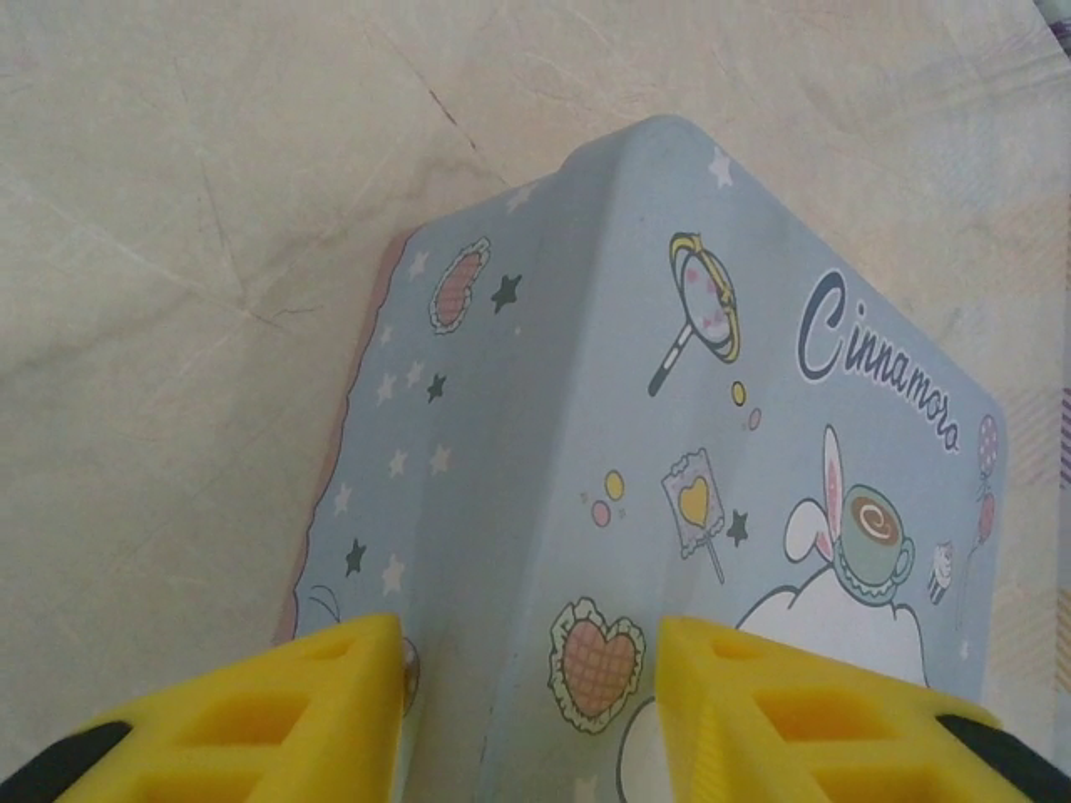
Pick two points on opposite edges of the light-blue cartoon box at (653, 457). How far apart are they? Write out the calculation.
True size ≈ 15.5 cm
Opposite edges: (299, 565), (954, 366)
Size in pixels = sqrt((954 - 299)^2 + (565 - 366)^2) = 685 px
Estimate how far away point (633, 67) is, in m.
0.200
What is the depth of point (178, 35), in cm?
12.1
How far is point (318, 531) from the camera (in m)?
0.133
